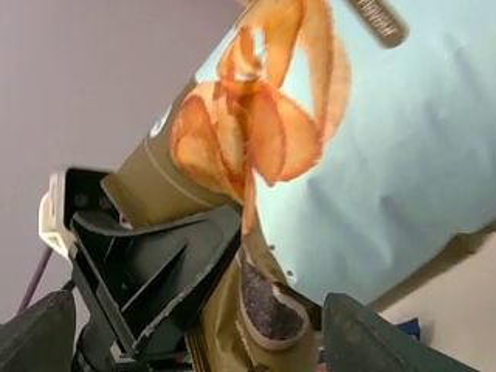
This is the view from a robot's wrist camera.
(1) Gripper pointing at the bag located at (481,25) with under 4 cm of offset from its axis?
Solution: no
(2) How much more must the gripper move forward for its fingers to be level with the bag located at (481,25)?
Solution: approximately 7.0 cm
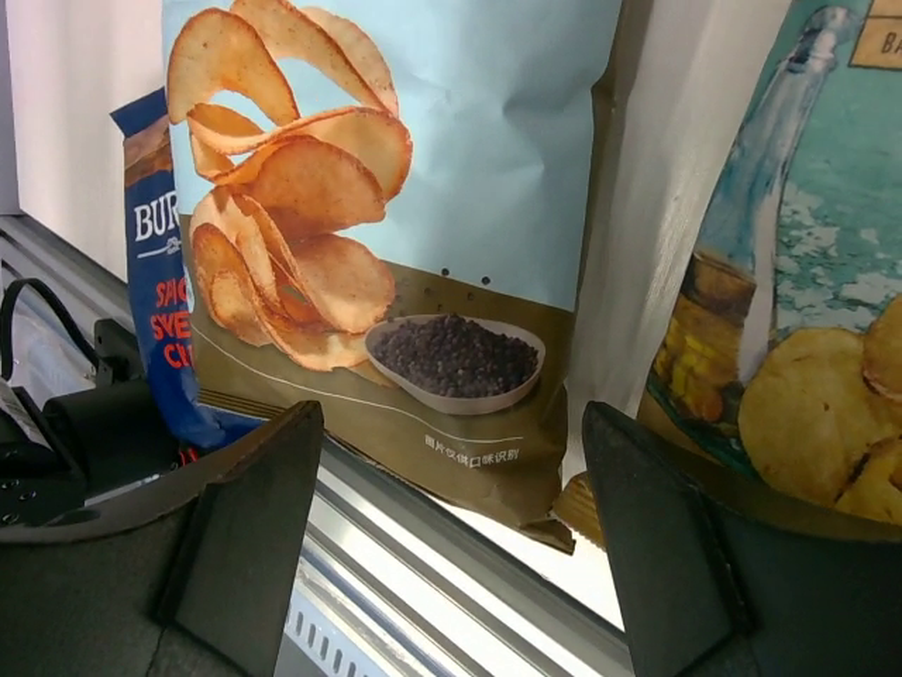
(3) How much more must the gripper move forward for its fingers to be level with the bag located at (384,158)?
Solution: approximately 4.2 cm
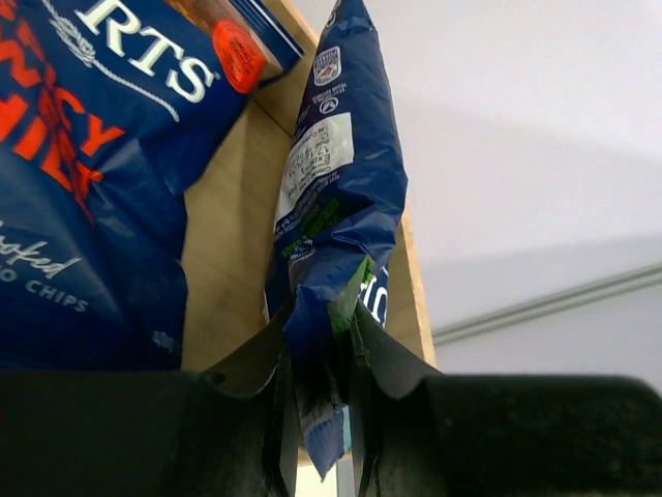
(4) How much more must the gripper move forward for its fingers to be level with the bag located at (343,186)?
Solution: approximately 1.8 cm
